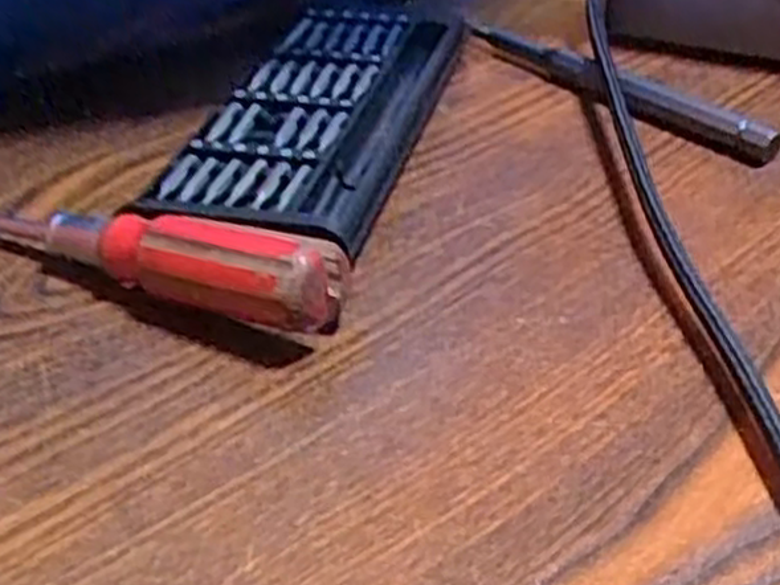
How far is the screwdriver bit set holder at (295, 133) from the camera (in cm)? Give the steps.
Edge pixels: (127, 210), (459, 21)
Actual size parallel to the image plane ≈ 12.1 cm
Size in pixels = sqrt((459 - 127)^2 + (210 - 21)^2) = 382 px
Focal length ≈ 1000 px
Distance from the camera = focal length * actual size / size in pixels = 1000 * 12.1 / 382 = 31.7 cm
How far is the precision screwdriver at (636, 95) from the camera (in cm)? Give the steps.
Edge pixels: (471, 26), (777, 152)
Actual size parallel to the image plane ≈ 11.5 cm
Size in pixels = sqrt((777 - 471)^2 + (152 - 26)^2) = 331 px
Distance from the camera = focal length * actual size / size in pixels = 1000 * 11.5 / 331 = 34.7 cm
